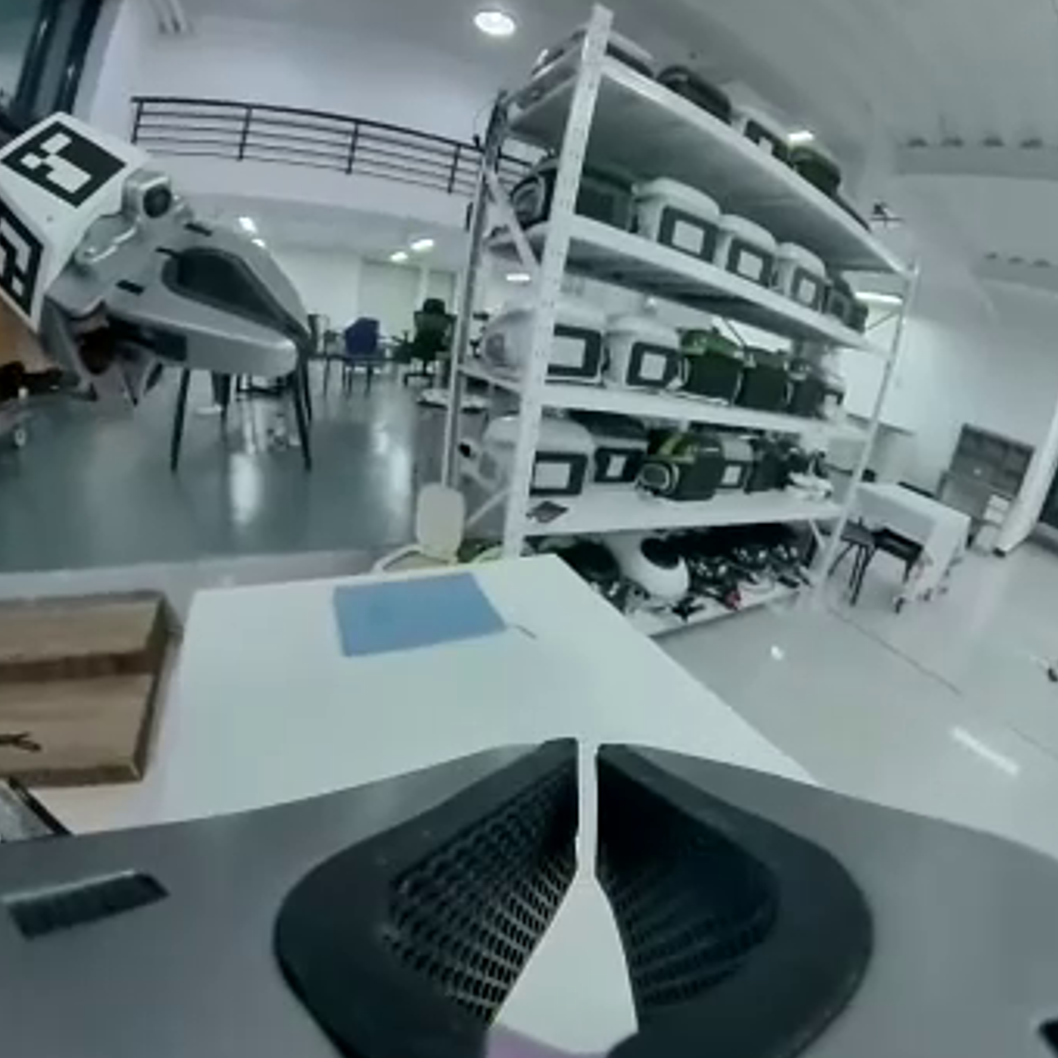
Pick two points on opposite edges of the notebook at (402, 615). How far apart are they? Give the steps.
Real span ≈ 21.5 cm
Endpoints: (338, 622), (492, 606)
Span in the image = √((492 − 338)² + (622 − 606)²) = 155 px
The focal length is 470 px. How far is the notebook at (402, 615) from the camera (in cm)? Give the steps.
Depth = focal length × real span / span in the image = 470 × 21.5 / 155 = 65.2 cm
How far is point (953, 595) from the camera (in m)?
2.990
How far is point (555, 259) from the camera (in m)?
1.030
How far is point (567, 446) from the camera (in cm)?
139.4
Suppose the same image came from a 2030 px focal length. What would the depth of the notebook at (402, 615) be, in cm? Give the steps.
Depth = focal length × real span / span in the image = 2030 × 21.5 / 155 = 281.6 cm
